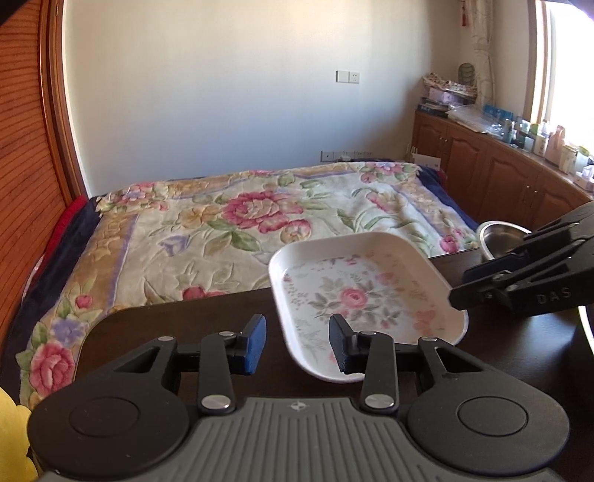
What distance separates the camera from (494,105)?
136.2 cm

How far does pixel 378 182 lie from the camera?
108.0 centimetres

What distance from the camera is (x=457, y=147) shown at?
1481 mm

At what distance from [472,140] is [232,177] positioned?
140.1 centimetres

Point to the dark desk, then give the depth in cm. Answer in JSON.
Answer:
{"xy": [186, 334], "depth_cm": 20.2}

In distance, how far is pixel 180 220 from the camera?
2.715ft

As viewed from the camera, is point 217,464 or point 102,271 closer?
point 217,464

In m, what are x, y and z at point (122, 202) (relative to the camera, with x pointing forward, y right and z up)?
(0.873, -0.669, 0.207)

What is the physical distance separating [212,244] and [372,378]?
2.346 feet

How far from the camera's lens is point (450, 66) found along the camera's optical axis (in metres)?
1.573

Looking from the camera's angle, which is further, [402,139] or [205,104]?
[402,139]

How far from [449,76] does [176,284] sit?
7.732 ft

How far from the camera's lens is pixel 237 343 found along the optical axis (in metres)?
0.094

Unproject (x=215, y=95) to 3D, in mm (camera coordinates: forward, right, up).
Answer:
(1455, -527, 1012)

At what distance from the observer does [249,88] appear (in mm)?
1487

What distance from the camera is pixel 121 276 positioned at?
585 millimetres

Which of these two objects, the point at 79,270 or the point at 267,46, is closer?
the point at 79,270

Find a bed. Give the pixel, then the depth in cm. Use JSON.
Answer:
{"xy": [260, 223], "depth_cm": 82.4}

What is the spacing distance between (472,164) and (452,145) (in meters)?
0.227
